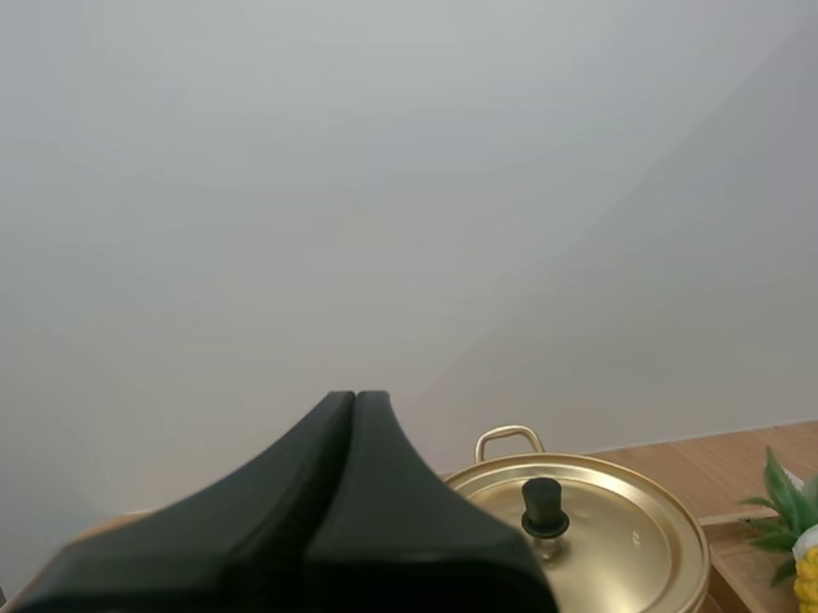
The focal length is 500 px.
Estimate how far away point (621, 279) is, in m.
0.47
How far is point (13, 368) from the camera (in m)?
0.48
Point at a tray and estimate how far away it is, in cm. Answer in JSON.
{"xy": [743, 568], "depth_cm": 32.6}
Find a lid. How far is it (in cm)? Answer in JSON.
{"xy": [620, 548], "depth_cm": 27.1}
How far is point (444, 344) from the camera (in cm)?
48.2
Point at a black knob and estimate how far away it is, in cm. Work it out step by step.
Position in the image: (543, 517)
Edge pixels: (545, 478), (545, 538)
Span in the image = 538 - 478 = 60 px
Real span: about 3.3 cm
Depth = focal length * real span / span in the image = 500 * 3.3 / 60 = 27.5 cm
